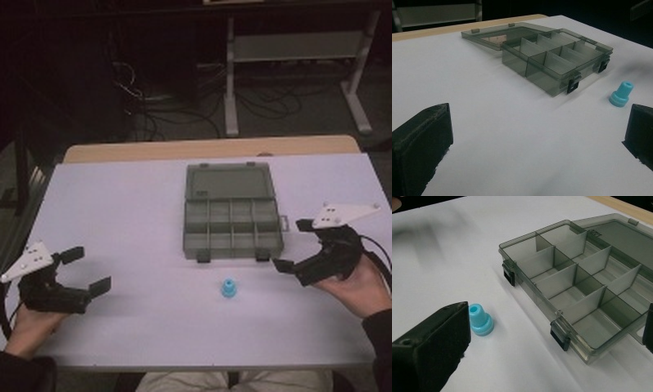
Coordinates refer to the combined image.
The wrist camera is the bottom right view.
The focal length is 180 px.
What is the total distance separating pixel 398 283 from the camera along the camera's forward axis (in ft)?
0.983

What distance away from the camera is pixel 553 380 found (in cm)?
17.3

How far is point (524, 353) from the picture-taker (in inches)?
7.70

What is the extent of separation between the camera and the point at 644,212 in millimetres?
408

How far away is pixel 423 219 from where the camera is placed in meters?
0.449

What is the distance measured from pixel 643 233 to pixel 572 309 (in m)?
0.250

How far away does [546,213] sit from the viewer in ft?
1.336

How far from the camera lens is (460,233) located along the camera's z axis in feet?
1.270

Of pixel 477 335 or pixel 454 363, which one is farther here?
pixel 477 335

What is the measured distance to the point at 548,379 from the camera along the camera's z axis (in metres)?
0.174

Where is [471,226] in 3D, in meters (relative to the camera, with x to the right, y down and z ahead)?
(-0.111, -0.148, 0.401)

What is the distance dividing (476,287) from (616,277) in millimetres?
209

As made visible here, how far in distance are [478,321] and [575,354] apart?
0.367 ft

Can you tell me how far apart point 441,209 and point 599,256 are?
1.410ft

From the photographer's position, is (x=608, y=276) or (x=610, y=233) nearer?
(x=608, y=276)

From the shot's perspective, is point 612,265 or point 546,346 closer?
point 546,346

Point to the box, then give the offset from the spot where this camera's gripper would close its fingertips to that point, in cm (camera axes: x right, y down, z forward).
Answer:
[563,296], offset (3.8, -0.4, 12.9)

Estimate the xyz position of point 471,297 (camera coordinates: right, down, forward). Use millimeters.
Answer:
(-72, 5, 260)
